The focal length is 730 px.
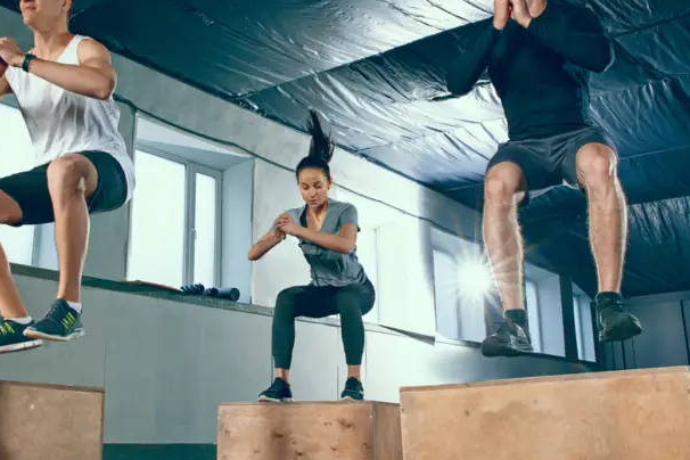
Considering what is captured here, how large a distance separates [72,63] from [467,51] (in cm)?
120

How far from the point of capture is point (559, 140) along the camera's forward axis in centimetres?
221

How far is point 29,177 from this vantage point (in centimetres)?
191

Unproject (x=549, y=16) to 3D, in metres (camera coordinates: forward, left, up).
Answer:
(2.21, -0.60, 0.63)

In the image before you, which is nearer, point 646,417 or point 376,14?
point 646,417

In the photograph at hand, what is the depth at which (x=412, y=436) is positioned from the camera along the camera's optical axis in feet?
6.56

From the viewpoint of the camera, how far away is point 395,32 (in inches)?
210

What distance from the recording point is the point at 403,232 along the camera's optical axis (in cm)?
834

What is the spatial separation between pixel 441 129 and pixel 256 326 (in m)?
2.67

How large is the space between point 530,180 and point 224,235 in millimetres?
4449

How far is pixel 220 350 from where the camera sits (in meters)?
5.62

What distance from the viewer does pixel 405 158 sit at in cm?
795

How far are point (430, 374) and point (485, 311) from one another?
1.83 metres

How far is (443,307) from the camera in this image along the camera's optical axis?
30.3 ft

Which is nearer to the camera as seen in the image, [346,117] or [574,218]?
[346,117]

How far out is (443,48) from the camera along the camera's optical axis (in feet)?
18.2

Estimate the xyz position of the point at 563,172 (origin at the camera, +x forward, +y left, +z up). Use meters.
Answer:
(2.22, -0.64, 0.17)

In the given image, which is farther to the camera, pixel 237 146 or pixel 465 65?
pixel 237 146

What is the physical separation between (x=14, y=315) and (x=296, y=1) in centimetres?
357

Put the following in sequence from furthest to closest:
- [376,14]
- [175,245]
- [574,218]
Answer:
[574,218] → [175,245] → [376,14]

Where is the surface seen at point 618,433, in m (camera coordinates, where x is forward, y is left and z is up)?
(1.79, -0.64, -0.48)

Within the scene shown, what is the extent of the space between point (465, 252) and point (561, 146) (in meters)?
7.48

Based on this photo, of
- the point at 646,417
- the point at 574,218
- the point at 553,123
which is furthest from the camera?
the point at 574,218
